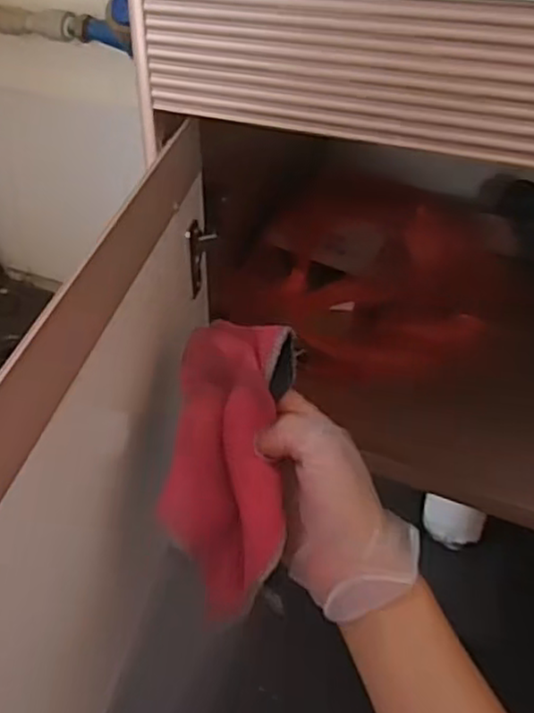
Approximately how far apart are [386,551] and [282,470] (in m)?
0.066

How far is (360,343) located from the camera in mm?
670

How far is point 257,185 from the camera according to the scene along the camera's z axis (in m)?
0.771

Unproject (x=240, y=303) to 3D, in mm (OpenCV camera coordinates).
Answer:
(-26, -52, 641)

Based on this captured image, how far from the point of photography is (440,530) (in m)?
1.005

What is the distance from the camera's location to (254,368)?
393 millimetres

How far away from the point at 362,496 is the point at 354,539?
0.022m

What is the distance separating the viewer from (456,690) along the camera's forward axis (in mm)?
366

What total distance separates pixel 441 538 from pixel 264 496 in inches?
26.59

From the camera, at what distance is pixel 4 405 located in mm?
263

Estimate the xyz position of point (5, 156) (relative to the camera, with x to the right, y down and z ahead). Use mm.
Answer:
(-477, -364, 1151)

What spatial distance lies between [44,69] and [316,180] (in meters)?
0.567

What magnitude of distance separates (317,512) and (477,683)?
100 mm

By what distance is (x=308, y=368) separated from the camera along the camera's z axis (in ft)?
2.145

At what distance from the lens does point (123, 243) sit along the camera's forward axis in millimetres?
350

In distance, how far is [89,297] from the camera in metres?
0.321

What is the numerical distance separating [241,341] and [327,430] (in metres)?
0.068

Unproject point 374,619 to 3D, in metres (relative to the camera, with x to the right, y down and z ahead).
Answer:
(0.051, 0.127, 0.384)
